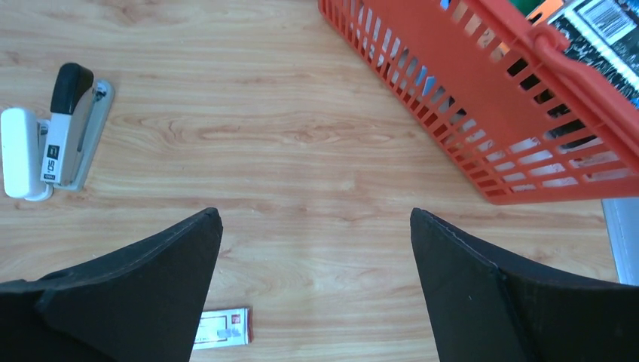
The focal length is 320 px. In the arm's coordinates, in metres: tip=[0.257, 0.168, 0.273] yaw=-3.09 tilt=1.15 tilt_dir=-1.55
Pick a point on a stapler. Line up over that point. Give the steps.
Stapler: pixel (50, 147)
Spot straight below the gripper: (301, 251)
Error right in the image ≈ -0.292 m
Error up in the image ≈ 0.115 m
Image right, in the arm's axes = (cos(yaw), sin(yaw)) = (cos(-3.09), sin(-3.09)) = (-0.999, -0.052)
Image up, in the arm's axes = (-sin(yaw), cos(yaw)) = (0.052, -0.999)
Move = error right × image right + error up × image up = -0.292 × (-0.999, -0.052) + 0.115 × (0.052, -0.999) = (0.298, -0.100) m
New position = tip + move = (0.257, 0.168) + (0.298, -0.100) = (0.555, 0.068) m
Length of the move = √(0.298² + (-0.100)²) = 0.314 m
Lined up before the move (within 0.02 m)? 0.314 ≥ 0.02, so no
